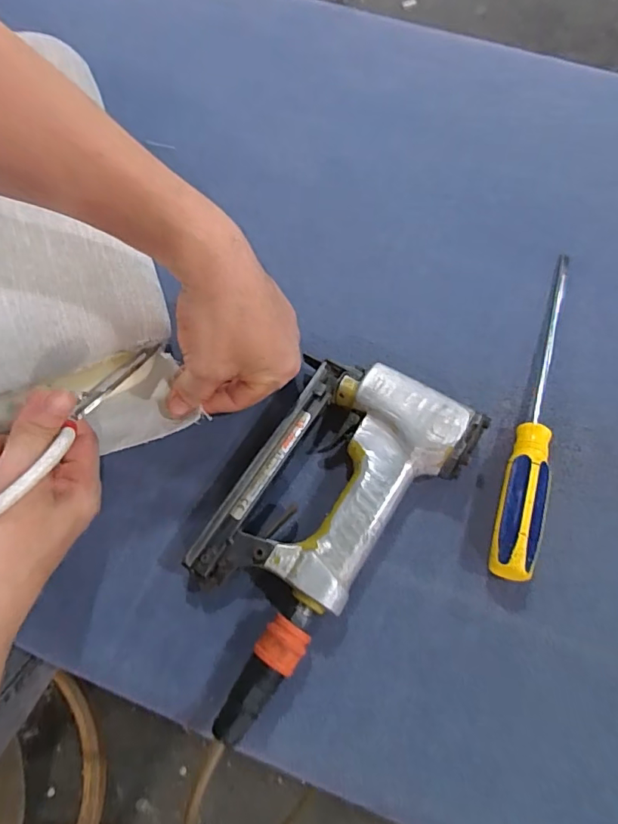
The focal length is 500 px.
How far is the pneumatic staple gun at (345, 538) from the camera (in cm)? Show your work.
Edge pixels: (376, 364), (224, 576)
Real span ≈ 17.7 cm
Apparent span = sqrt((376 - 224)^2 + (576 - 364)^2) = 261 px
Depth = focal length * real span / apparent span = 500 * 17.7 / 261 = 33.9 cm
